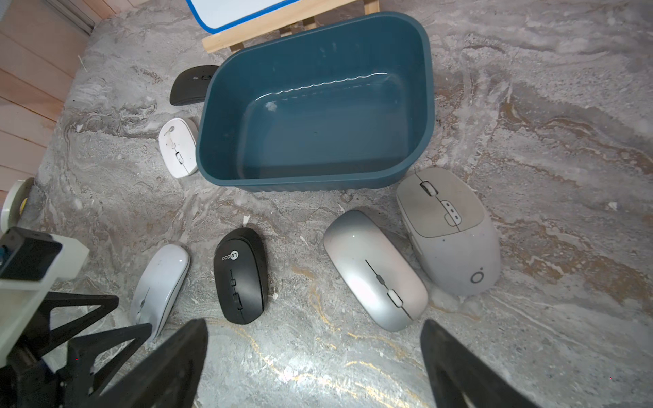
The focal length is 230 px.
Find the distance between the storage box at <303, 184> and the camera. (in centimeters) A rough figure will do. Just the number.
23
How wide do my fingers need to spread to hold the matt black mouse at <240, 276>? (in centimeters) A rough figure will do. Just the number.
6
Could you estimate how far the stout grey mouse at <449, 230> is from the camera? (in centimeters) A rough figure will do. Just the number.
19
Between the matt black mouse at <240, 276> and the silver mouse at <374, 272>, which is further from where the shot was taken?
matt black mouse
